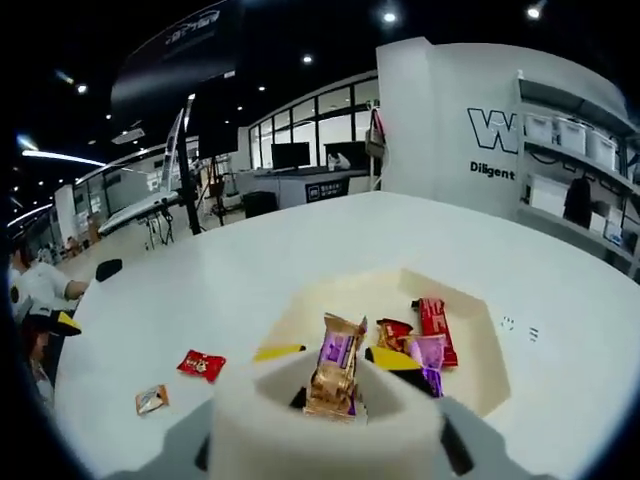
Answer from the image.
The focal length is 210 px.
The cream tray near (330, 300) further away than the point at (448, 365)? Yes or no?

Yes.

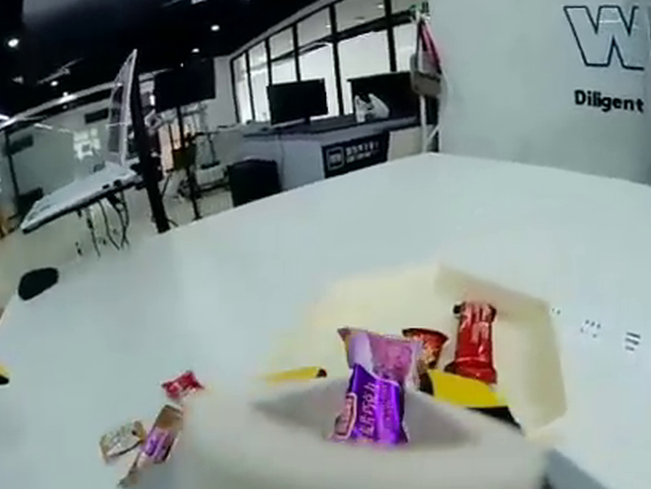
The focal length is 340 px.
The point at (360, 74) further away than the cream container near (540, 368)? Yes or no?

Yes.

